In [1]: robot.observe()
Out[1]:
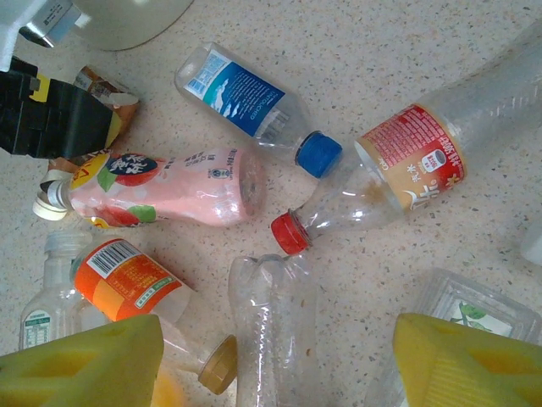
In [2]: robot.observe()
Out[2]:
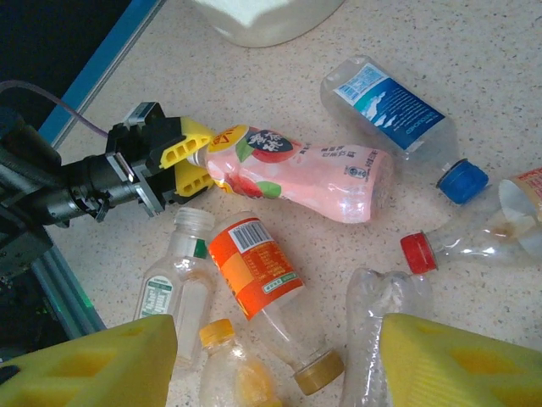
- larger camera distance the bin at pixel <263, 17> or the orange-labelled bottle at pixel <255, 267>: The bin.
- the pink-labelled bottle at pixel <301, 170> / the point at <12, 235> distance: 26.6cm.
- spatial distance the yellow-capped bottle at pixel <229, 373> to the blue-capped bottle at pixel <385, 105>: 25.9cm.
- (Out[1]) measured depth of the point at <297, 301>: 23.1cm.
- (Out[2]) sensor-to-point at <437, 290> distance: 27.0cm.
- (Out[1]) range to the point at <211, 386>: 23.4cm.
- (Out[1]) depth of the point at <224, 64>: 27.1cm.
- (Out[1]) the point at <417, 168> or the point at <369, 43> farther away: The point at <369, 43>.
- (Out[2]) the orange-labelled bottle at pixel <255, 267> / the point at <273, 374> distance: 10.8cm.
